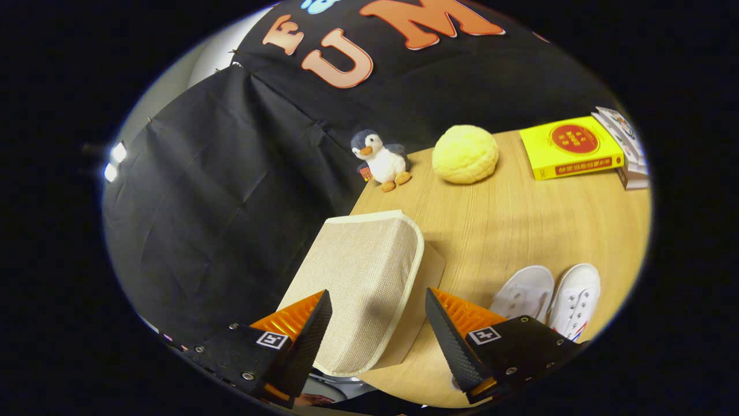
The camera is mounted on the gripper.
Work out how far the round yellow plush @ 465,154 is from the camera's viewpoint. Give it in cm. It's 36.0 cm away.
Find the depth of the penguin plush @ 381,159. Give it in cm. Its depth is about 55.6 cm.
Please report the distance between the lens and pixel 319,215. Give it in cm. Somewhere near 98.0 cm.
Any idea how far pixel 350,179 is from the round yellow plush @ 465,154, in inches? 29.5 in or so.
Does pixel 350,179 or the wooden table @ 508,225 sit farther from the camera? Looks like pixel 350,179.
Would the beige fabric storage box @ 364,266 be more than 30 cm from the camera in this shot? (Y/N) N
